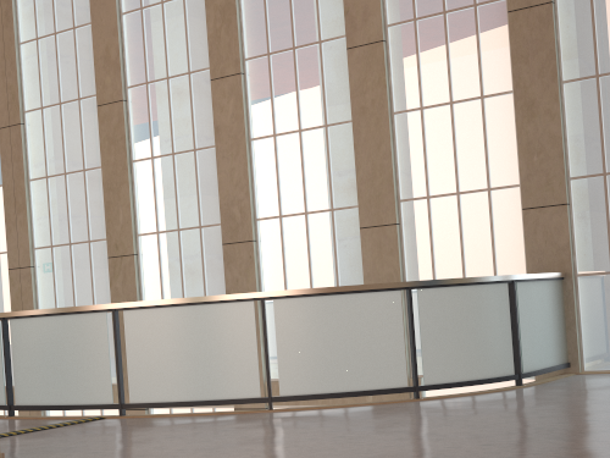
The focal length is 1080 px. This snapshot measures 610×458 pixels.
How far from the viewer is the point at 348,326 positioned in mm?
15953

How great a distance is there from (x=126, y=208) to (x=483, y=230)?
27.8ft

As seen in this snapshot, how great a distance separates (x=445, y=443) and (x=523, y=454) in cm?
122

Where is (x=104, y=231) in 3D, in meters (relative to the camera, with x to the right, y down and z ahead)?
(-4.66, 0.06, 24.86)

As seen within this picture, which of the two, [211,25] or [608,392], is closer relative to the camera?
[608,392]

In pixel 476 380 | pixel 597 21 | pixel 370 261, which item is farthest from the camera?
pixel 370 261

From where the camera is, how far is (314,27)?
72.2 feet

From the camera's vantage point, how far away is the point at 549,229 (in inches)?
757

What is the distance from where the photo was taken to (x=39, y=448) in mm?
12943

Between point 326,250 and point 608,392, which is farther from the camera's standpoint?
point 326,250

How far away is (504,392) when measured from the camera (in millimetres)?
16391

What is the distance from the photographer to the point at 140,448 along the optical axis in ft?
40.4

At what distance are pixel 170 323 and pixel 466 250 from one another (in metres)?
6.48

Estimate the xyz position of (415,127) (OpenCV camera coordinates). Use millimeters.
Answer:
(2066, -1895, 20781)

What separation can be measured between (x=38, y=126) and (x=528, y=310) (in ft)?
44.8

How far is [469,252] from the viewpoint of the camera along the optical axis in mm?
20148

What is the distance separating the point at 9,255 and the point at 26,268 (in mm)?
671

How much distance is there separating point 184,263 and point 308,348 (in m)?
8.24

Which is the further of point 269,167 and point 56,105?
point 56,105

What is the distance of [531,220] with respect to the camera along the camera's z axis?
19.4 m

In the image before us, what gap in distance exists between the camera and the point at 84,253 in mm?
25167

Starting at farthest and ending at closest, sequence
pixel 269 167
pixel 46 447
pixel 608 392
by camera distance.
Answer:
1. pixel 269 167
2. pixel 608 392
3. pixel 46 447

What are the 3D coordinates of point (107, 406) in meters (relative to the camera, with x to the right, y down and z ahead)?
(-3.06, 2.75, 16.49)
